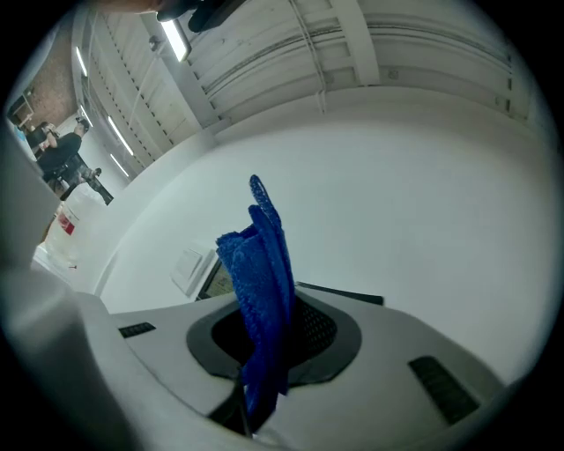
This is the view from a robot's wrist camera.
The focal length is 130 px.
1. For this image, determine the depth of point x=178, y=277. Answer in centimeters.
Depth: 19.6 centimeters.
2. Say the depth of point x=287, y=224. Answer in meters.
Looks like 0.197 meters.
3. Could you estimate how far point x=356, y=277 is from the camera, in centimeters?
Its depth is about 11.3 centimeters.
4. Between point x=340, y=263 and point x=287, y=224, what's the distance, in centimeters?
Close to 9.5 centimeters.
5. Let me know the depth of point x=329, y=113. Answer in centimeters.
That's 65.3 centimeters.
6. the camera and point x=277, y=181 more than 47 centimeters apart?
No.
